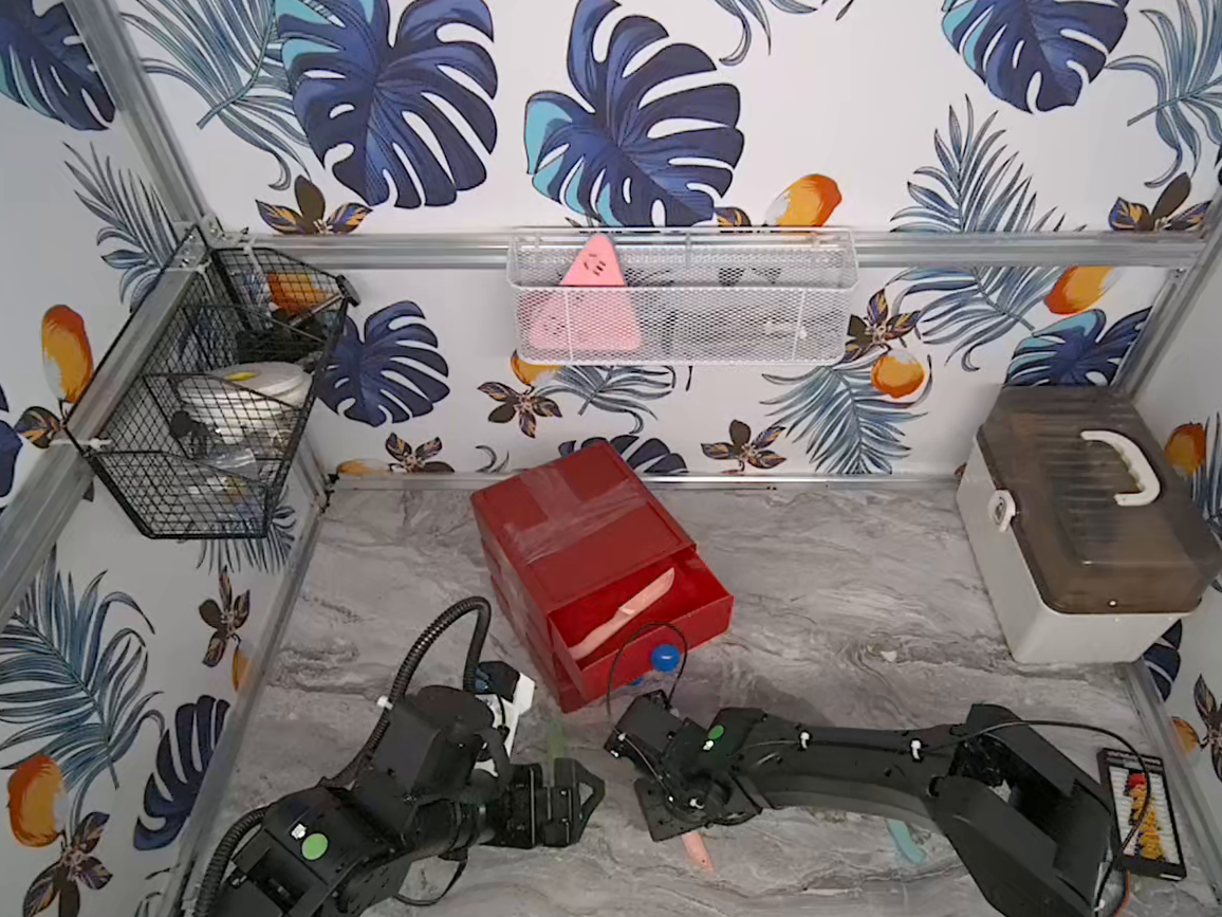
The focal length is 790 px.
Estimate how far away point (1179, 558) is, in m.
0.935
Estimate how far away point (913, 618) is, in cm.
108.8
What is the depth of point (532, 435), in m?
1.222
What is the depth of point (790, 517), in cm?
119.7
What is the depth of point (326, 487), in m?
1.251
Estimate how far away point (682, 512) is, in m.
1.199
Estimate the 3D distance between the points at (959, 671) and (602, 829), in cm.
50.4
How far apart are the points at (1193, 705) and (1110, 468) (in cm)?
32.0
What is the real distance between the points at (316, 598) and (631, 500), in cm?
49.4
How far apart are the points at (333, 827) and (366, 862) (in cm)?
3.1
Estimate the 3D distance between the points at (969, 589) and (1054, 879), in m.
0.677
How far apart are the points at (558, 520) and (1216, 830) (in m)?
0.873
